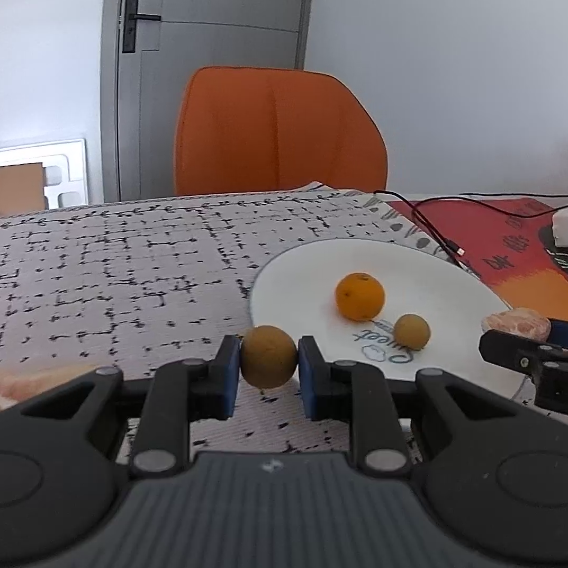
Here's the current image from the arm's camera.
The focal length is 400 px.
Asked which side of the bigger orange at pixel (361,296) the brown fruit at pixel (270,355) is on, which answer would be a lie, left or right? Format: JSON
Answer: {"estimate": "right"}
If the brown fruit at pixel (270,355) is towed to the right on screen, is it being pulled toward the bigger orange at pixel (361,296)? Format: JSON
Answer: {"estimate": "yes"}
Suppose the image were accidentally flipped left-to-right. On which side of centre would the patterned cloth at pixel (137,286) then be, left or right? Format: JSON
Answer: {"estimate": "right"}
